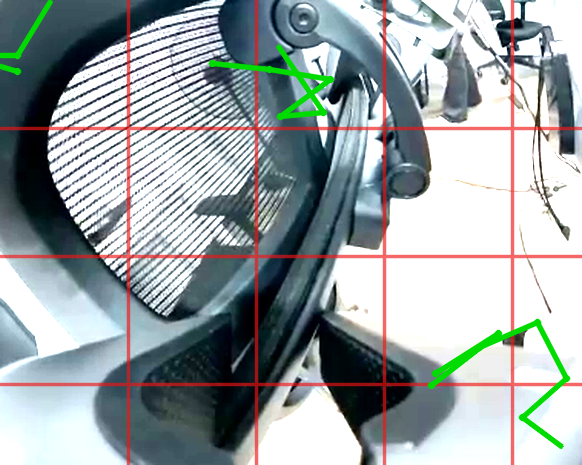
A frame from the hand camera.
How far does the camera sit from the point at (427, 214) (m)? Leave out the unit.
1.126
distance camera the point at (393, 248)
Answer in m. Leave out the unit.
1.114
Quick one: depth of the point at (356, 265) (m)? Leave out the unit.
1.155
